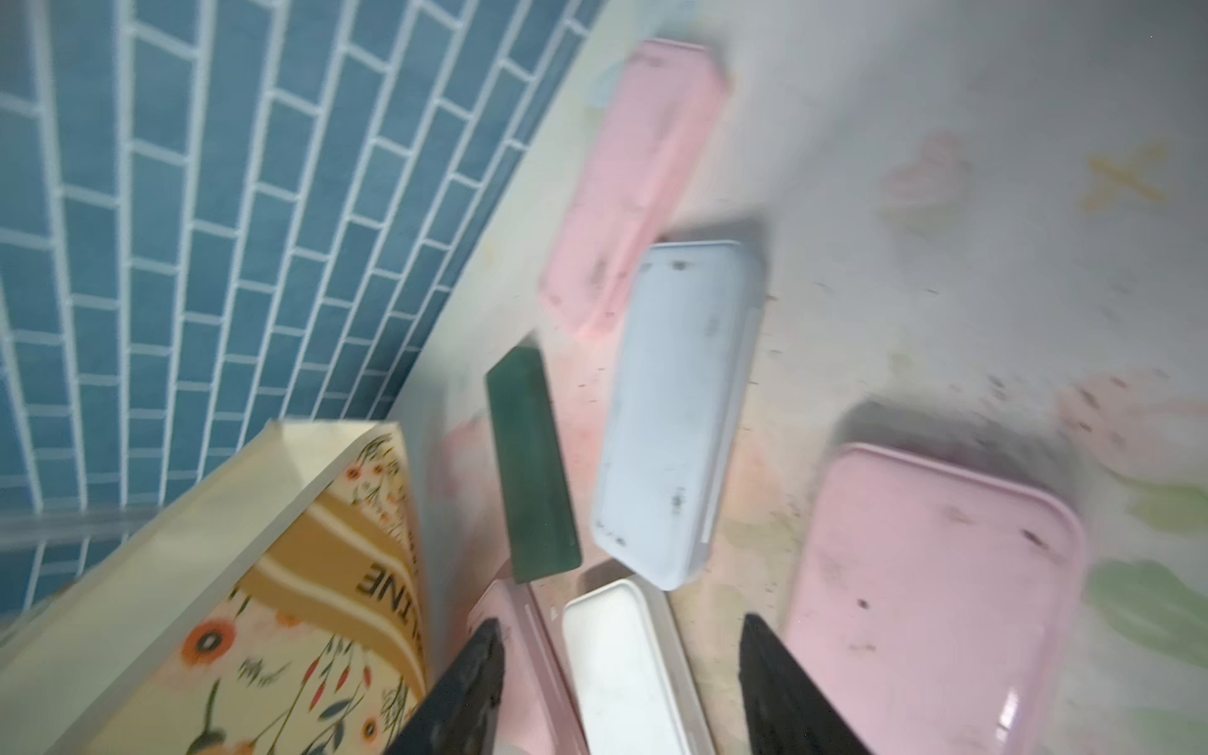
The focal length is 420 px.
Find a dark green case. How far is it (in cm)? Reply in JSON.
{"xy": [543, 536], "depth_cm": 35.0}
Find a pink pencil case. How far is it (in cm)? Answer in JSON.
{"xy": [669, 98], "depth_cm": 28.4}
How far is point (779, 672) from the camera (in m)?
0.074
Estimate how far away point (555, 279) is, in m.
0.355
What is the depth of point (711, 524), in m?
0.260
